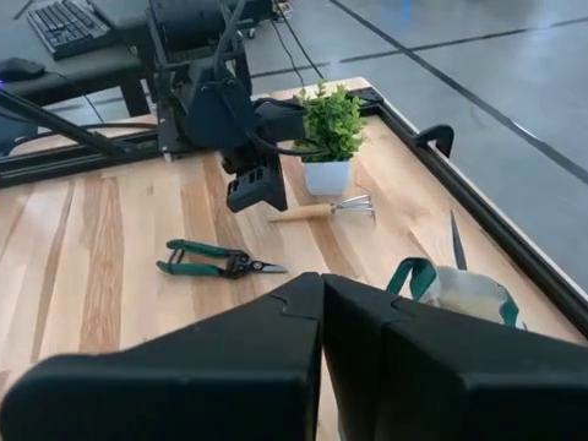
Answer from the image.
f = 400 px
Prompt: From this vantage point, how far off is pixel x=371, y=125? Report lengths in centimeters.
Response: 77.5 centimeters

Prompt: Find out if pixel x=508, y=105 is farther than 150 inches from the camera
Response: No

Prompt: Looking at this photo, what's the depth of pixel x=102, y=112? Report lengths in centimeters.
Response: 95.9 centimeters

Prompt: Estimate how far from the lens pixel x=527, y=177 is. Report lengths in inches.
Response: 80.3 inches

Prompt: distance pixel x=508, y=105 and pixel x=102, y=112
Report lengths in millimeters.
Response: 2489 millimeters

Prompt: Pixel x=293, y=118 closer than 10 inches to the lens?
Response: No

